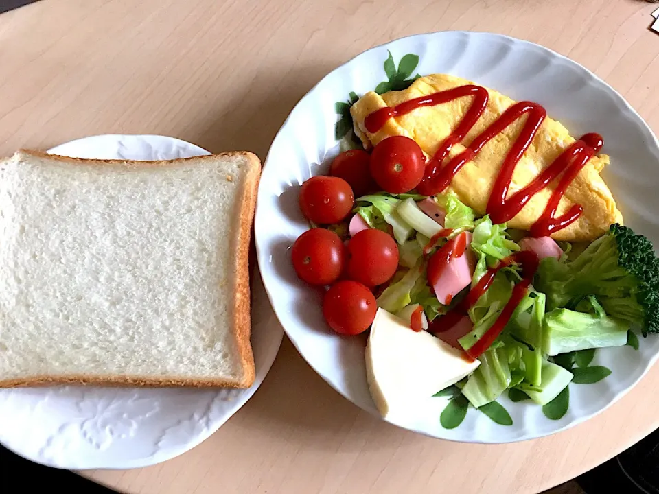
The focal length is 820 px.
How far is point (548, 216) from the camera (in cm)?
43.0
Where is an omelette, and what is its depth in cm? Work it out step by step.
Pixel: (494, 154)
Edge pixels: (368, 92), (622, 218)
Apparent span = sqrt((622 - 368)^2 + (218 - 92)^2) = 284 px
True span ≈ 14.9 cm
Depth = focal length * true span / apparent span = 820 * 14.9 / 284 = 43.0 cm
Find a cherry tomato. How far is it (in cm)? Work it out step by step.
Pixel: (349, 307)
Edge pixels: (336, 283), (362, 331)
Apparent span = sqrt((362 - 336)^2 + (331 - 283)^2) = 55 px
True span ≈ 2.6 cm
Depth = focal length * true span / apparent span = 820 * 2.6 / 55 = 38.8 cm
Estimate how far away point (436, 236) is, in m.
0.415
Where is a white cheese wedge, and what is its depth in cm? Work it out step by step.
Pixel: (408, 365)
Edge pixels: (366, 354), (469, 373)
Apparent span = sqrt((469 - 366)^2 + (373 - 354)^2) = 105 px
True span ≈ 5.0 cm
Depth = focal length * true span / apparent span = 820 * 5.0 / 105 = 39.0 cm
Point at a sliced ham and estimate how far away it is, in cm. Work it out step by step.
Pixel: (451, 272)
Edge pixels: (437, 299), (471, 234)
Apparent span = sqrt((471 - 437)^2 + (299 - 234)^2) = 73 px
True span ≈ 3.7 cm
Depth = focal length * true span / apparent span = 820 * 3.7 / 73 = 41.6 cm
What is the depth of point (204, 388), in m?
0.409
